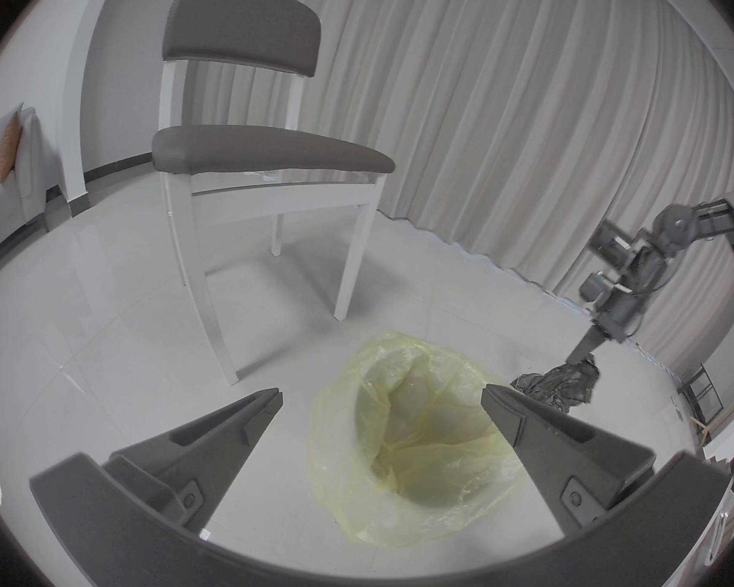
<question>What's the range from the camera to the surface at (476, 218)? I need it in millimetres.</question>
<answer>about 1217 mm</answer>
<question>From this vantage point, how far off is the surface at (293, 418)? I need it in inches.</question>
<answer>about 17.5 in</answer>
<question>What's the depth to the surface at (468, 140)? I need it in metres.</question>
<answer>about 1.014 m</answer>
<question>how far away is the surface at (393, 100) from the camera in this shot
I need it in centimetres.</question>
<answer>about 100.0 cm</answer>
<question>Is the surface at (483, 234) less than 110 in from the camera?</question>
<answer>yes</answer>
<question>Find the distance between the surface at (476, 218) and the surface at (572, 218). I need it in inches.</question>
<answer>about 24.2 in</answer>
